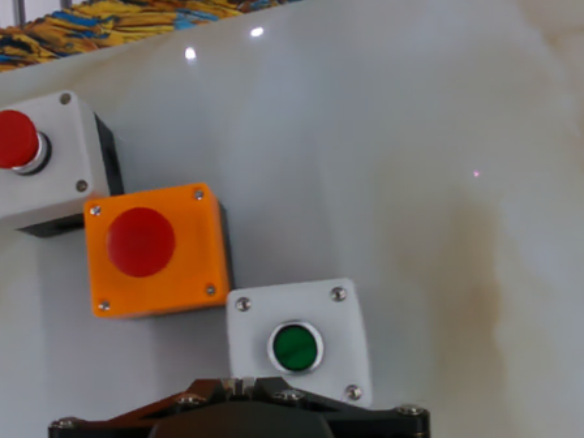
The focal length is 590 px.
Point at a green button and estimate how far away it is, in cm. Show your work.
Position in the image: (295, 342)
Edges: (295, 325), (295, 370)
Size in pixels = 370 - 325 = 45 px
True size ≈ 2.4 cm
Depth = focal length * true size / size in pixels = 590 * 2.4 / 45 = 31.5 cm
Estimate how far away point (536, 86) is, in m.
0.397
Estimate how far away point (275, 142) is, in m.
0.419
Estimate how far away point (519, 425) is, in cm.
36.4
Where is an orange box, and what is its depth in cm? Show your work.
Position in the image: (158, 253)
Edges: (147, 192), (165, 313)
Size in pixels = sqrt((165 - 147)^2 + (313 - 192)^2) = 122 px
True size ≈ 7.4 cm
Depth = focal length * true size / size in pixels = 590 * 7.4 / 122 = 35.8 cm
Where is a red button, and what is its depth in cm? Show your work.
Position in the image: (141, 233)
Edges: (116, 267), (164, 218)
Size in pixels = sqrt((164 - 116)^2 + (267 - 218)^2) = 69 px
True size ≈ 3.9 cm
Depth = focal length * true size / size in pixels = 590 * 3.9 / 69 = 33.3 cm
